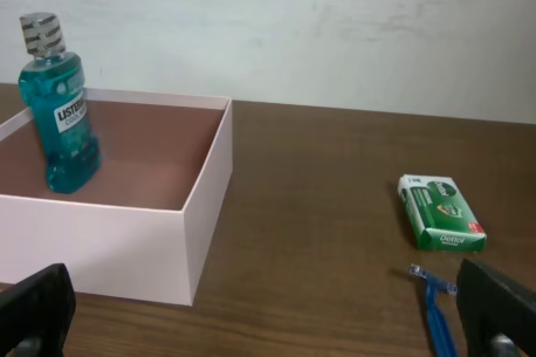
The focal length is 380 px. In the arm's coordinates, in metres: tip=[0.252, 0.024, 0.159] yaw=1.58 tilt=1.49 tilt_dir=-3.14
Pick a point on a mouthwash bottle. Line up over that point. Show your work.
Mouthwash bottle: pixel (61, 111)
Spot straight below the gripper: below the image
Offset right in the image: about -0.181 m
Offset up in the image: about 0.258 m
Image right, in the arm's axes = (cos(yaw), sin(yaw)) = (cos(1.58), sin(1.58)) = (-0.009, 1.000)
Image up, in the arm's axes = (-sin(yaw), cos(yaw)) = (-1.000, -0.009)
Move = offset right * image right + offset up * image up = -0.181 * (-0.009, 1.000) + 0.258 * (-1.000, -0.009) = (-0.256, -0.183) m
New position = tip + move = (0.252, 0.024) + (-0.256, -0.183) = (-0.004, -0.159) m
Length of the move = sqrt((-0.256)^2 + (-0.183)^2) = 0.315 m
Lined up before the move (within 0.02 m)? 0.315 >= 0.02, so no
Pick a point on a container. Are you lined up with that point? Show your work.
Container: pixel (84, 230)
Spot straight below the gripper: below the image
Offset right in the image: about -0.112 m
Offset up in the image: about 0.128 m
Image right, in the arm's axes = (cos(yaw), sin(yaw)) = (cos(1.58), sin(1.58)) = (-0.009, 1.000)
Image up, in the arm's axes = (-sin(yaw), cos(yaw)) = (-1.000, -0.009)
Move = offset right * image right + offset up * image up = -0.112 * (-0.009, 1.000) + 0.128 * (-1.000, -0.009) = (-0.127, -0.113) m
New position = tip + move = (0.252, 0.024) + (-0.127, -0.113) = (0.125, -0.089) m
Length of the move = sqrt((-0.127)^2 + (-0.113)^2) = 0.170 m
Lined up (within 0.02 m)? 0.170 >= 0.02, so no
